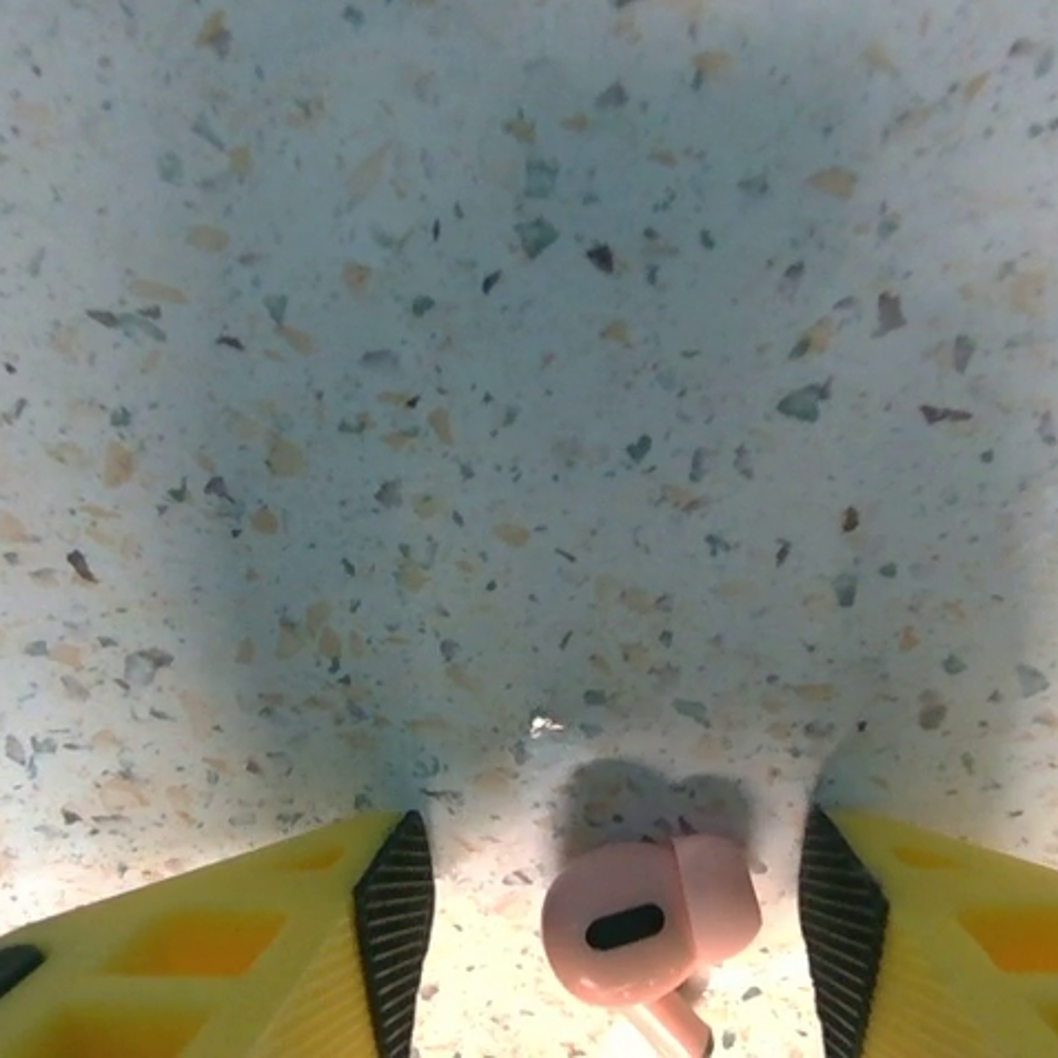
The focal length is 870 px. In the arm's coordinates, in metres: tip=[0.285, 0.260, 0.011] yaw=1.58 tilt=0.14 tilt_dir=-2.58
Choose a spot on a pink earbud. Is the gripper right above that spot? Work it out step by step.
Pink earbud: pixel (650, 914)
Going straight down, the gripper lands at: (614, 857)
Gap right in the picture ~ 0.004 m
Gap up in the picture ~ -0.002 m
Picture right, in the arm's axes = (cos(yaw), sin(yaw)) = (cos(1.58), sin(1.58)) = (-0.009, 1.000)
Picture up, in the arm's axes = (-sin(yaw), cos(yaw)) = (-1.000, -0.009)
Move = gap right * picture right + gap up * picture up = 0.004 * (-0.009, 1.000) + (-0.002) * (-1.000, -0.009) = (0.002, 0.004) m
Goal = tip + move = (0.285, 0.260) + (0.002, 0.004) = (0.287, 0.264) m
Length of the move = sqrt(0.002**2 + 0.004**2) = 0.004 m
Lined up (within 0.02 m)? 0.004 < 0.02, so yes
